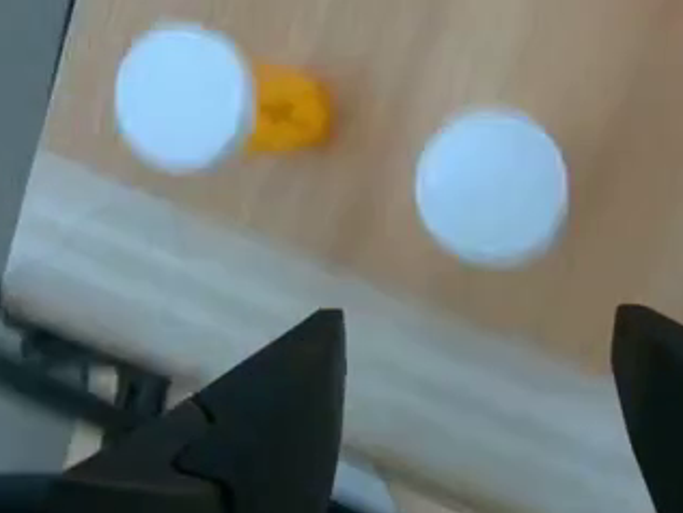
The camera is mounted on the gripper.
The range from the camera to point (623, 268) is 17.1 centimeters.
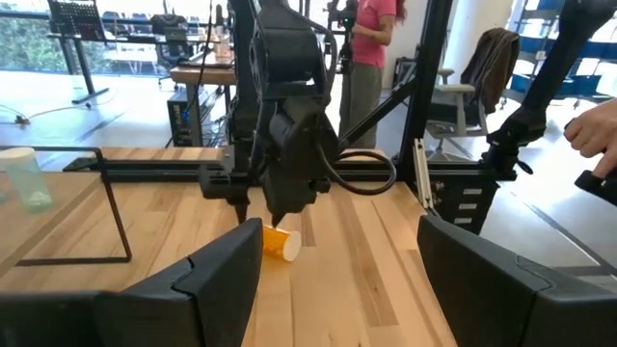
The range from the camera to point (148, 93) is 410.2 centimeters.
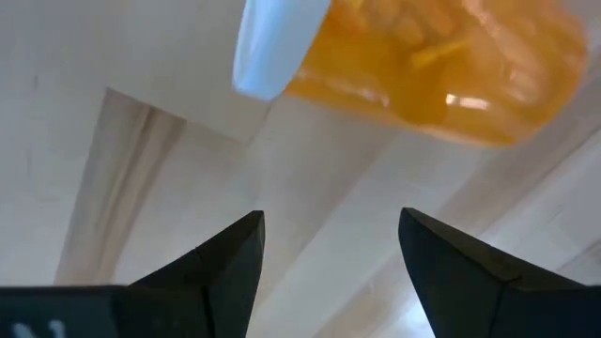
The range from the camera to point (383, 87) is 8.8 centimeters.
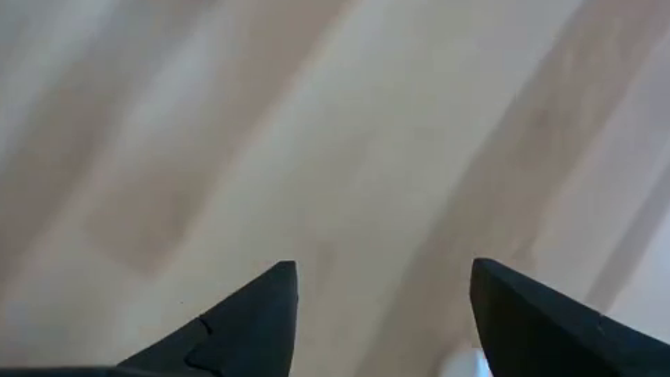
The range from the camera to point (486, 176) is 21.4 centimeters.
